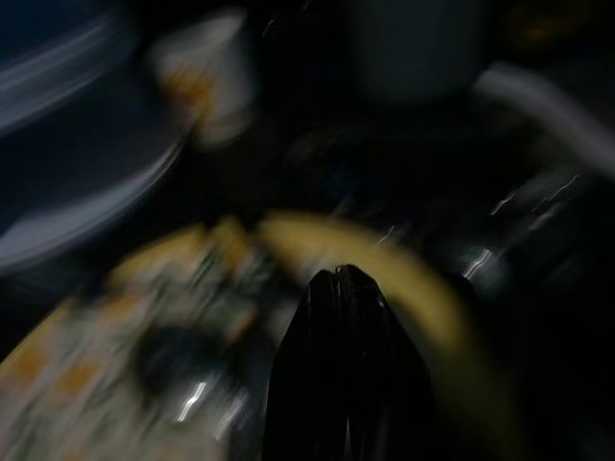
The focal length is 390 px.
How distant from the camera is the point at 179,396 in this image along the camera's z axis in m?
0.150

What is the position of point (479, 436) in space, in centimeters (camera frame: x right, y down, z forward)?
(5.1, 6.3, 11.6)

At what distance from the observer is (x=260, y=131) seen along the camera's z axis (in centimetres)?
33.2

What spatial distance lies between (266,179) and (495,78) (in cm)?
20.8

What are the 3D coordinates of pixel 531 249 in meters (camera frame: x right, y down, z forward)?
(0.097, 0.009, 0.172)

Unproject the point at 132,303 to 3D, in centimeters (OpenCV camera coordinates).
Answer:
(-8.7, 3.7, 18.9)

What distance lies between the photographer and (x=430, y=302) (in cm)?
15.3

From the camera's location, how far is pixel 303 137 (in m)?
0.305

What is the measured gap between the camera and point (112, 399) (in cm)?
15.7

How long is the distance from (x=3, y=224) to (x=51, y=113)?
0.088 m

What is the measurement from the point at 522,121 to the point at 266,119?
208mm

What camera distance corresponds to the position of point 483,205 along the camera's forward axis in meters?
0.196

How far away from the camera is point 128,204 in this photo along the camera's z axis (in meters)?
0.273

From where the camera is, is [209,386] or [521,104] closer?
[209,386]

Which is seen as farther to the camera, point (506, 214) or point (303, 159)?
point (303, 159)

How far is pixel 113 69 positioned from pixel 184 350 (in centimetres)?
18.9

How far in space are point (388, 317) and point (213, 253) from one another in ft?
0.435

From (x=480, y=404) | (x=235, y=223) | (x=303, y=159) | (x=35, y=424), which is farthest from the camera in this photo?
(x=303, y=159)

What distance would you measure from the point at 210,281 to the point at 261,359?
51 mm

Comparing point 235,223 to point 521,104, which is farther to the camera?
point 521,104

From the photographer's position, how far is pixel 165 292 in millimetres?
189

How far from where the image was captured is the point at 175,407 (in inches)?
5.83

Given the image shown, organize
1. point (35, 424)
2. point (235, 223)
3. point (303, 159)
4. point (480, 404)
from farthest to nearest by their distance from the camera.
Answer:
point (303, 159)
point (235, 223)
point (35, 424)
point (480, 404)
